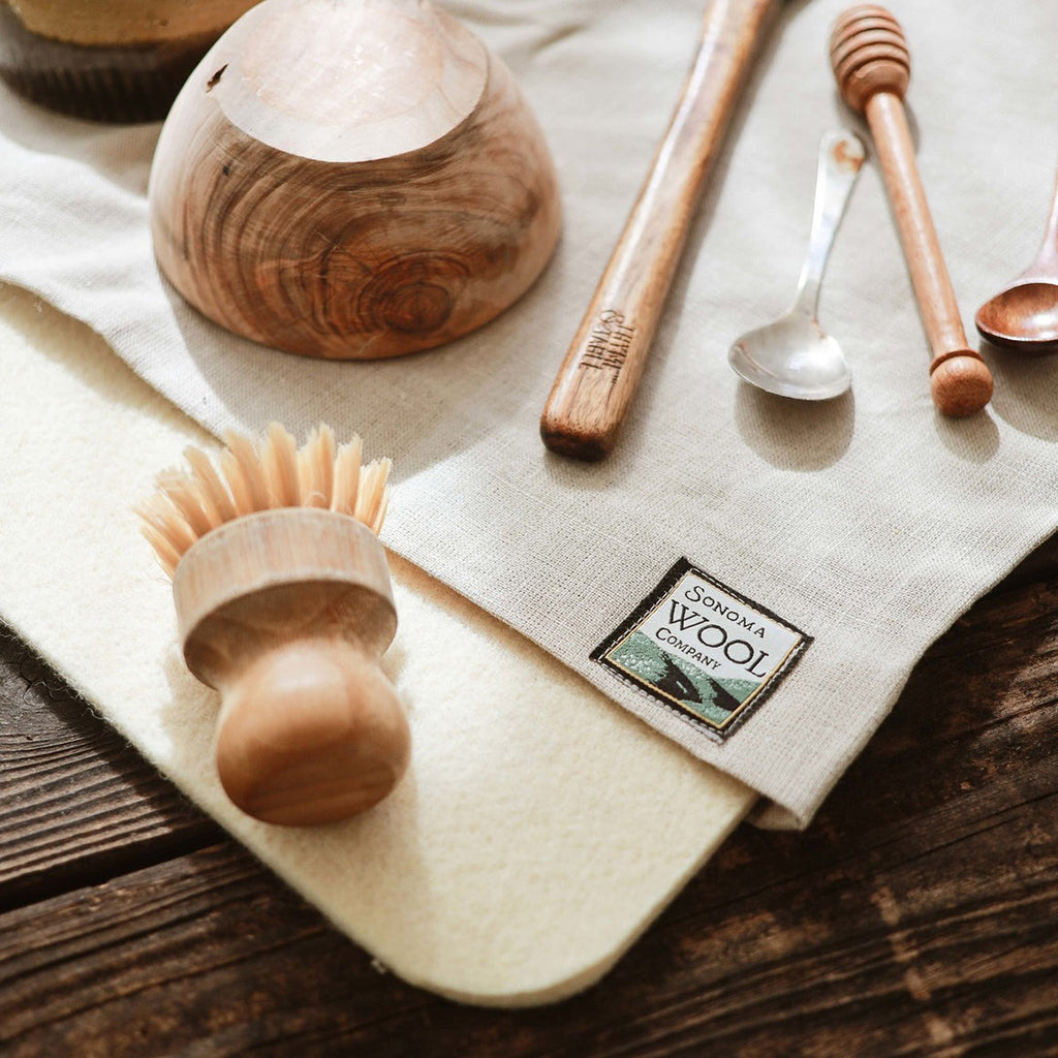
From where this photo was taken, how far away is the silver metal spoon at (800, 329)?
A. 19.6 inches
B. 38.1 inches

A

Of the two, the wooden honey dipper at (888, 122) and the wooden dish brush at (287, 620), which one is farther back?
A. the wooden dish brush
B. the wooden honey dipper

B

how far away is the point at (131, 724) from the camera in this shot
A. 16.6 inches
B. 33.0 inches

A

